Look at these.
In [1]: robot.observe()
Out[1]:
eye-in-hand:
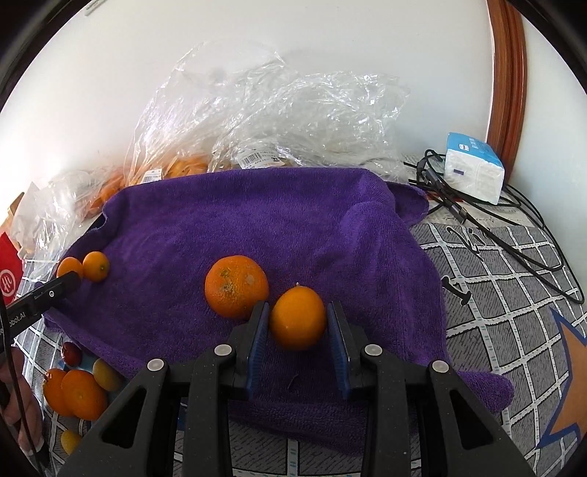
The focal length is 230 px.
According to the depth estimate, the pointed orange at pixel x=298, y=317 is 10.4 cm from the camera.
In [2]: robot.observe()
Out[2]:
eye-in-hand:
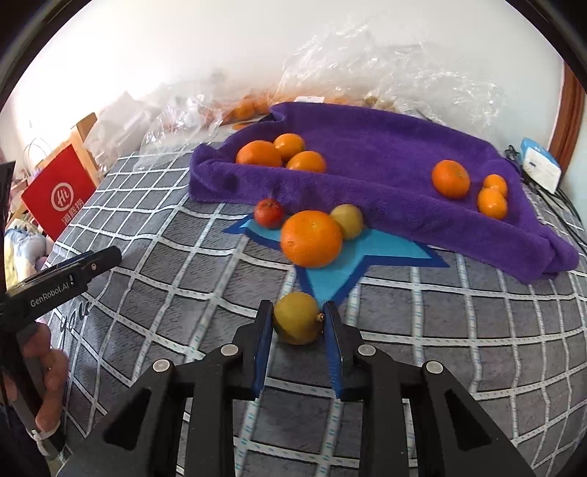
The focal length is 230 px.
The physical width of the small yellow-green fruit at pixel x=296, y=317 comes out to 2.2 cm.
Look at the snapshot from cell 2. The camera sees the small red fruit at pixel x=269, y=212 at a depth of 16.7 cm.
